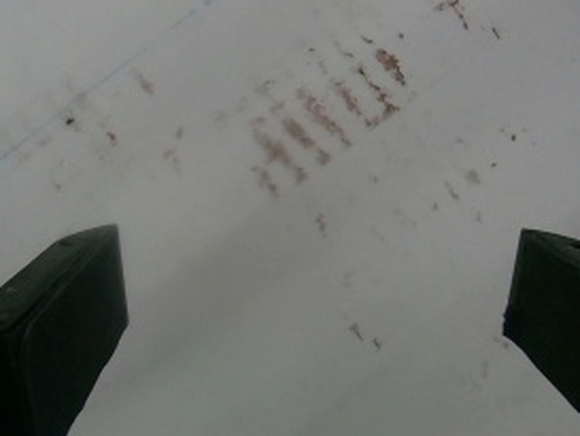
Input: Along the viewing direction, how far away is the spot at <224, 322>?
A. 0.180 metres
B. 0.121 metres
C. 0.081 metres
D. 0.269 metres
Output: A
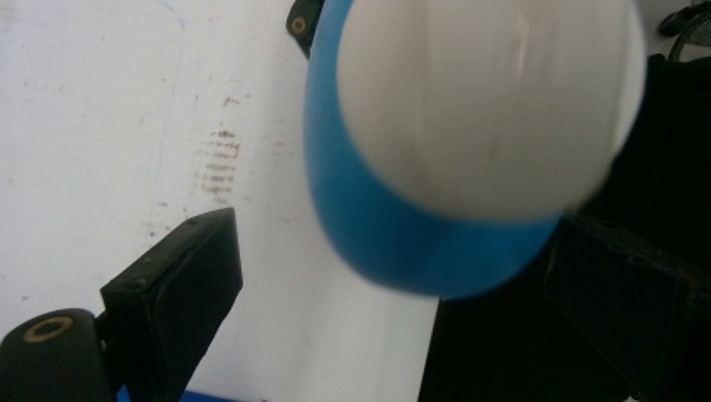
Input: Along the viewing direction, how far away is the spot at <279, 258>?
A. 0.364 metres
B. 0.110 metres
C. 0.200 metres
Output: A
